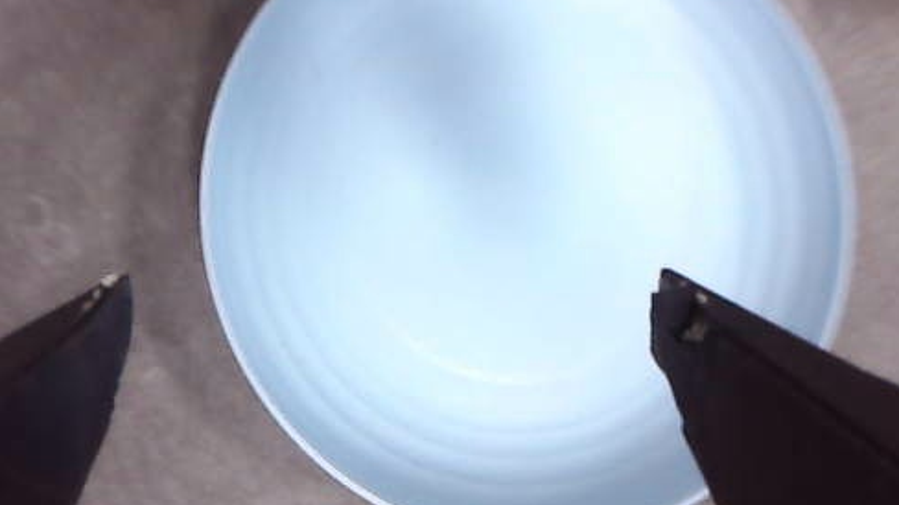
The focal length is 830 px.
What side-to-side motion aligns the claw with the plate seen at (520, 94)? I need it in centimetres.
4.3 right
find the forward offset of the plate from the fingertips along the gripper's pointing direction
I need it in centimetres. Just the number.
15.6
